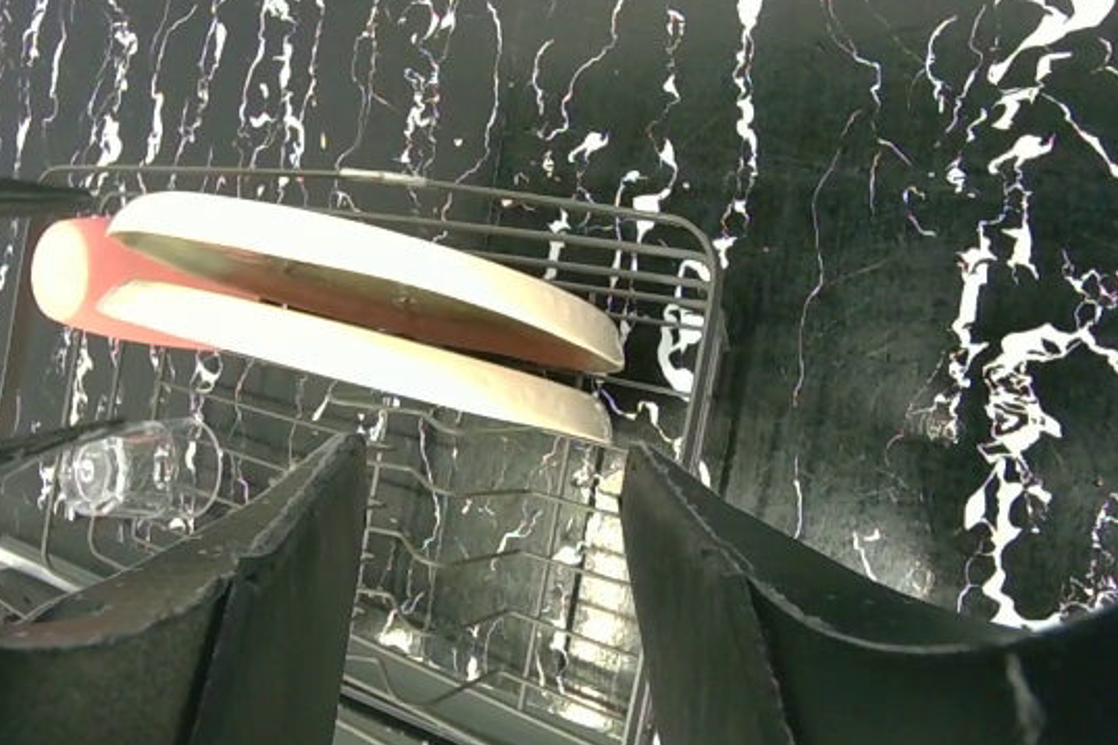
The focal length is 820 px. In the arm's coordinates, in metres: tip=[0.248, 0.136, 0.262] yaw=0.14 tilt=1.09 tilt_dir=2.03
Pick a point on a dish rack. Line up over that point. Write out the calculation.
Dish rack: at (494, 639)
Where the gripper would land: (779, 450)
Gap right in the picture ≈ -0.149 m
Gap up in the picture ≈ -0.097 m
Picture right, in the arm's axes = (cos(yaw), sin(yaw)) = (cos(0.14), sin(0.14)) = (0.990, 0.140)
Picture up, in the arm's axes = (-sin(yaw), cos(yaw)) = (-0.140, 0.990)
Move = gap right * picture right + gap up * picture up = -0.149 * (0.990, 0.140) + (-0.097) * (-0.140, 0.990) = (-0.134, -0.117) m
Target = tip + move = (0.248, 0.136) + (-0.134, -0.117) = (0.114, 0.019) m
Distance to move = sqrt((-0.134)^2 + (-0.117)^2) = 0.178 m
Lined up already (within 0.02 m)? 0.178 >= 0.02, so no
